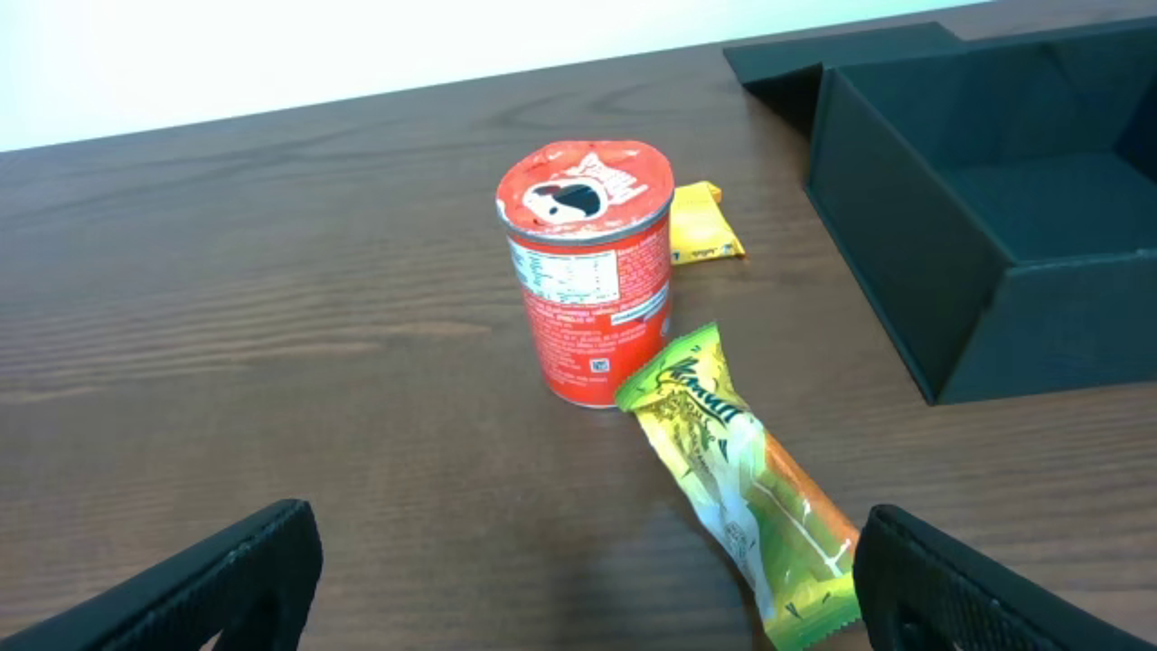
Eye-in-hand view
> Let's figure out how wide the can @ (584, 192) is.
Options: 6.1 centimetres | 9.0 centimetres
6.1 centimetres
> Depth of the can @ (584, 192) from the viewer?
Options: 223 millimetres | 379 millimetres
223 millimetres
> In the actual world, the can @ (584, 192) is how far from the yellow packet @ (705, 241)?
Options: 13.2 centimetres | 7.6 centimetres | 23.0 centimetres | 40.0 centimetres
13.2 centimetres
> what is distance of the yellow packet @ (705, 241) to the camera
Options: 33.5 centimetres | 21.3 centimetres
33.5 centimetres
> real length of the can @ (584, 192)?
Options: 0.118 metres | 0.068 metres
0.118 metres
